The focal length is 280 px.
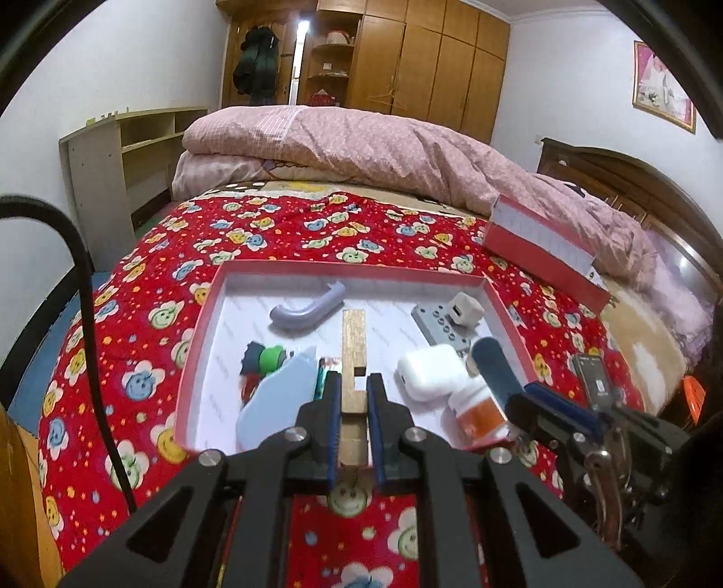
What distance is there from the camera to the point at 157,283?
0.26 metres

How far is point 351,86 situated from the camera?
2055 mm

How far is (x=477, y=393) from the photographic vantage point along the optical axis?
175 mm

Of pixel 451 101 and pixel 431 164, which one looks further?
pixel 451 101

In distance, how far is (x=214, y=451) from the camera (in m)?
0.07

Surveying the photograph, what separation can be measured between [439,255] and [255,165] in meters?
0.53

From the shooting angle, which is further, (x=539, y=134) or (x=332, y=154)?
(x=539, y=134)

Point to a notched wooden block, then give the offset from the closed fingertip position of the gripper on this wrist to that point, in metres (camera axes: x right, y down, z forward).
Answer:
(354, 344), offset (0.002, -0.018, -0.001)

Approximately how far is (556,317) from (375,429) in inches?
14.51

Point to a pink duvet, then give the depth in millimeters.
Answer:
(362, 145), 648 millimeters

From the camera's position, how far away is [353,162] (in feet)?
2.09

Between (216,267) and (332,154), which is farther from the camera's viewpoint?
(332,154)

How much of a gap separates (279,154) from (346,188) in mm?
199

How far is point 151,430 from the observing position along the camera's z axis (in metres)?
0.15

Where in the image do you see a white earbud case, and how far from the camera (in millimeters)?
(429, 371), 204 millimeters

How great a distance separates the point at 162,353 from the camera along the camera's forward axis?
19.6 cm

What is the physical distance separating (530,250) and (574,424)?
38.6 cm

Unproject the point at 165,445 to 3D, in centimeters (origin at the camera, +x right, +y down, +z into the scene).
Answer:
(-13.0, 9.6, 14.7)

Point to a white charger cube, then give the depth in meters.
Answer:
(463, 310), 0.251 meters

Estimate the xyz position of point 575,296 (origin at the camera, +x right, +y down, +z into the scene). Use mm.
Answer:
(403, -24, 373)

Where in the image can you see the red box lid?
[542,244]

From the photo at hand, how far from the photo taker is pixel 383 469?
0.225 feet
